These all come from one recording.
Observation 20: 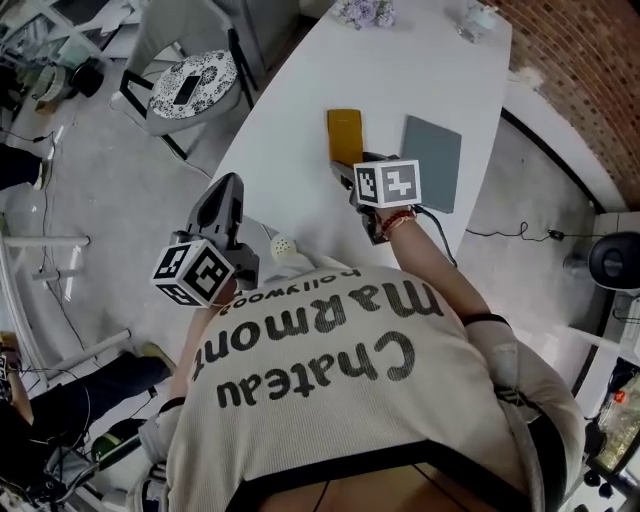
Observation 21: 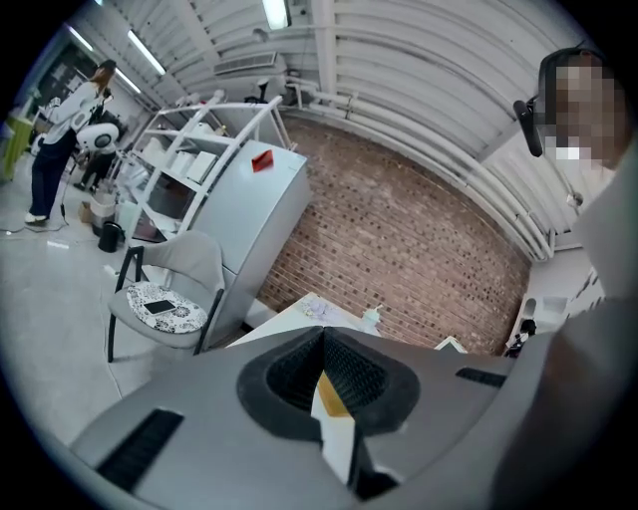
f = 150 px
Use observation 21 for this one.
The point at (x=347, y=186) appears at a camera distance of 1.5 m.
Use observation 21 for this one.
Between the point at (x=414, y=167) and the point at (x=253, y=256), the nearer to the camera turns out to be the point at (x=253, y=256).
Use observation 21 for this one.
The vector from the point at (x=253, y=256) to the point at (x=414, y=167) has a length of 2.0 m.
